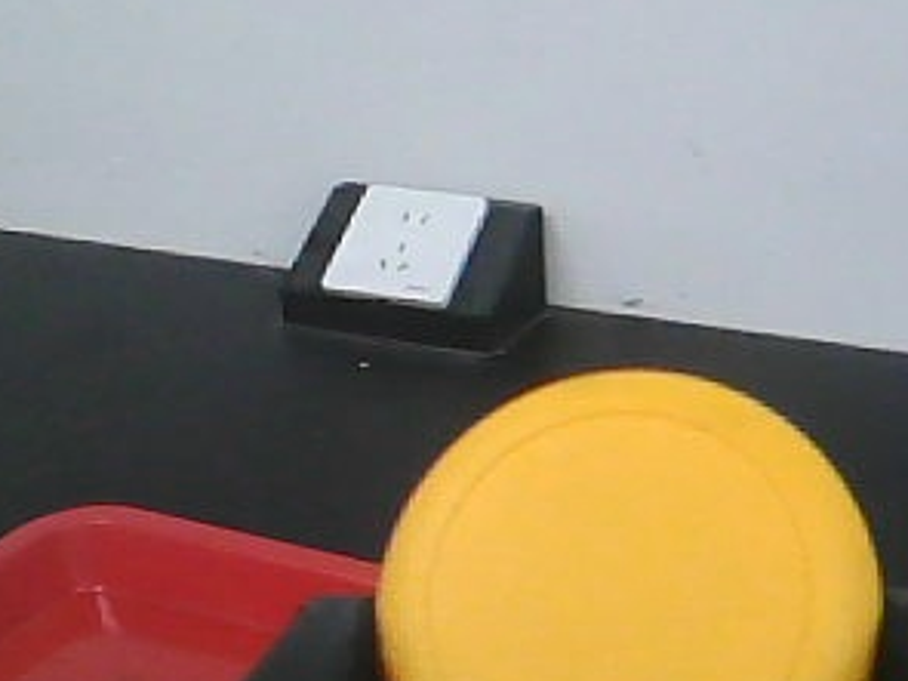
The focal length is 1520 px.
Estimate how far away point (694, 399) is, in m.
0.121
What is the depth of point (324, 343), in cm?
92.9
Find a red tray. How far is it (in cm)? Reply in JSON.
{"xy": [103, 627], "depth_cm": 64.6}
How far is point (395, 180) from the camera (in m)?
1.000
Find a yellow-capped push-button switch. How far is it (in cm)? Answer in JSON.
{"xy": [629, 593], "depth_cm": 10.9}
